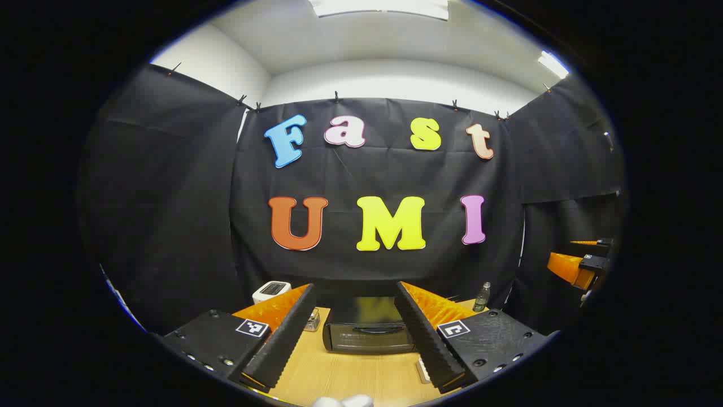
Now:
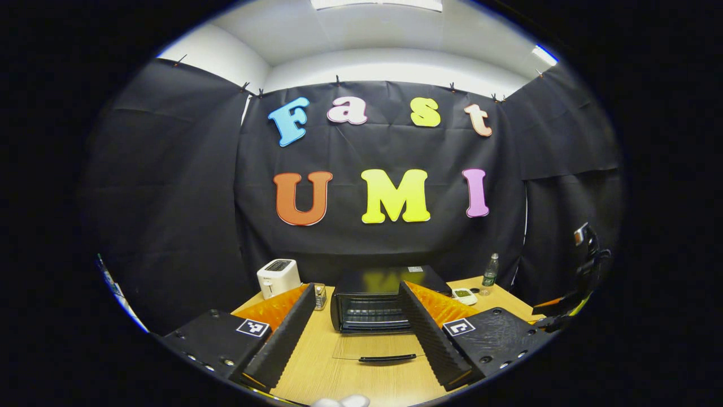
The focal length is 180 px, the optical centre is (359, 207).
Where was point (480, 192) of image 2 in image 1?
[477, 219]
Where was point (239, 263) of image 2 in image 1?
[235, 283]
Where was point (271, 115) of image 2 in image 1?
[267, 133]
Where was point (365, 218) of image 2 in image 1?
[359, 245]
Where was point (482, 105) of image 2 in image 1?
[485, 125]
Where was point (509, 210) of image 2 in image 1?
[506, 235]
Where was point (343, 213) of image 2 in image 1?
[337, 240]
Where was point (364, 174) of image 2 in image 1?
[360, 201]
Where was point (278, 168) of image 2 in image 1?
[274, 191]
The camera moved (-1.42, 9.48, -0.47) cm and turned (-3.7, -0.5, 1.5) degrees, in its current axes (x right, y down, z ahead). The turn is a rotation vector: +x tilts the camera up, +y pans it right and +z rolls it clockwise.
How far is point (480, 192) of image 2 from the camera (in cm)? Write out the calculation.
In image 1: (477, 219)
Lens distortion: too large to triangulate
Depth by eye: about 83.6 cm
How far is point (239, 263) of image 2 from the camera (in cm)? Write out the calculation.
In image 1: (235, 283)
Lens distortion: too large to triangulate
Depth by eye: about 81.1 cm
